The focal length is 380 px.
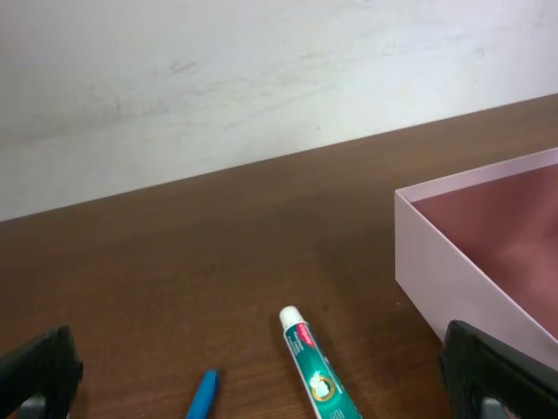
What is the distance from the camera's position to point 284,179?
54.4 cm

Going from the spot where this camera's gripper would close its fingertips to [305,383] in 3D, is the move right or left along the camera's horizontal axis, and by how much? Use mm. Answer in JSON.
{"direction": "right", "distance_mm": 22}

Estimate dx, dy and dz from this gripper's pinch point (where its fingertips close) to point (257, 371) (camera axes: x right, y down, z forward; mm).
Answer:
(-11, 88, 187)

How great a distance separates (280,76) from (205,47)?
11.5 centimetres

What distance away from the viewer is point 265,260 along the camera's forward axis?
0.395 m

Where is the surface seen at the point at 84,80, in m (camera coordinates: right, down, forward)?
(-0.270, -0.178, 0.509)

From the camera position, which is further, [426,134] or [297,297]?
[426,134]

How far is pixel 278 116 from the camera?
584 mm

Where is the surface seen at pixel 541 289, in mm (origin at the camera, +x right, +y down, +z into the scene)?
(207, 63, 305)

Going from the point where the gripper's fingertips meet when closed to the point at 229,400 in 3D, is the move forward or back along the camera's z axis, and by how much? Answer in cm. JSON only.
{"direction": "forward", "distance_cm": 17.0}

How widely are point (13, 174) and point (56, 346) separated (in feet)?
1.951

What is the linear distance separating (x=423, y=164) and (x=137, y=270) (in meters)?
0.388

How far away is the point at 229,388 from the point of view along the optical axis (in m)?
0.273

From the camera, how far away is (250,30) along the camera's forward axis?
0.516 meters

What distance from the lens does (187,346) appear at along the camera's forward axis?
313 millimetres

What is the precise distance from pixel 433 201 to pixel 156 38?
0.414 metres

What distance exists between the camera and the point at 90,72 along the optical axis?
505mm

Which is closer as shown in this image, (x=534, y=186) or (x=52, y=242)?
(x=534, y=186)

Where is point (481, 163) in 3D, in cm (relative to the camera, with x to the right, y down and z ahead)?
(25.9, -5.9, 49.1)

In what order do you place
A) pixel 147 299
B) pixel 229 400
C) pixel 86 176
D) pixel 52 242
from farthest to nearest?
pixel 86 176 → pixel 52 242 → pixel 147 299 → pixel 229 400

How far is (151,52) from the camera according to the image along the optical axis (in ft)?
1.664

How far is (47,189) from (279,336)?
1.548 ft

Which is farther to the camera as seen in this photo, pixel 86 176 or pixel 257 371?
pixel 86 176

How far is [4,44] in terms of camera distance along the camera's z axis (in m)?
0.471

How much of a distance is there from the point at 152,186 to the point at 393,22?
43.7cm

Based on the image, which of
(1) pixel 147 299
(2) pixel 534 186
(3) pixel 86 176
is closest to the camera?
(2) pixel 534 186

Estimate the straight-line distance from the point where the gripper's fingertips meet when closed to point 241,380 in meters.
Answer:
0.207
